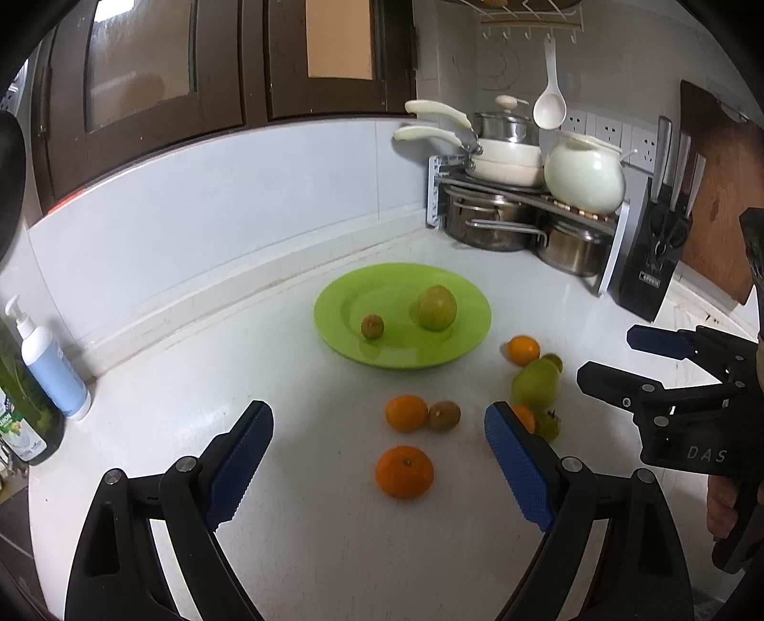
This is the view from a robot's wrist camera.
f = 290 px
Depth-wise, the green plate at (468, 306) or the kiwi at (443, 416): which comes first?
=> The kiwi.
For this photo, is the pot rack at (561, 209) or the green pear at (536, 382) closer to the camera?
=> The green pear.
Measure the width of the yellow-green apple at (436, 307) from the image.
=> 0.050 m.
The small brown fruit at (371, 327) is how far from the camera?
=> 0.324 m.
